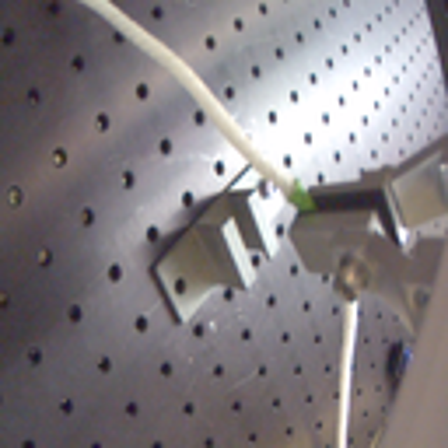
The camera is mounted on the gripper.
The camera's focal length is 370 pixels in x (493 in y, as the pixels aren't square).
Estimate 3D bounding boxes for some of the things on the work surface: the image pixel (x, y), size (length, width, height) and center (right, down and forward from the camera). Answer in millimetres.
1. metal bracket: [215, 250], [86, 31, 29], [6, 5, 201] mm

